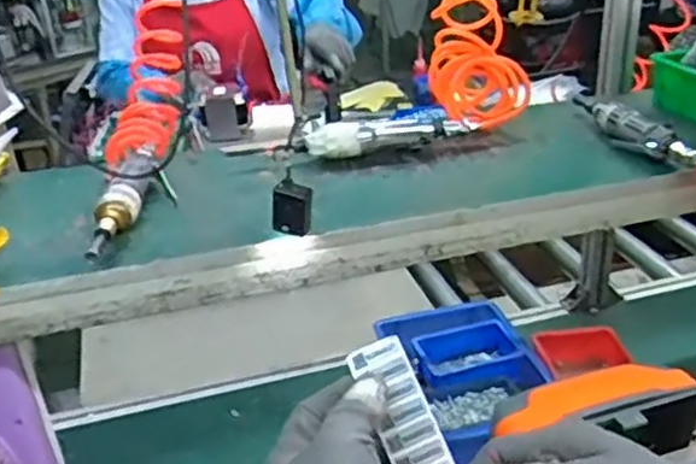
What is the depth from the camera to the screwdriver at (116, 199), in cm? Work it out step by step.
Edges: (142, 150), (94, 261)
True span across the line of sight ≈ 12.7 cm
Span in pixels = √((142 − 94)² + (261 − 150)²) = 121 px
Focal length ≈ 800 px
Distance from the camera = focal length × true span / span in pixels = 800 × 12.7 / 121 = 84.0 cm
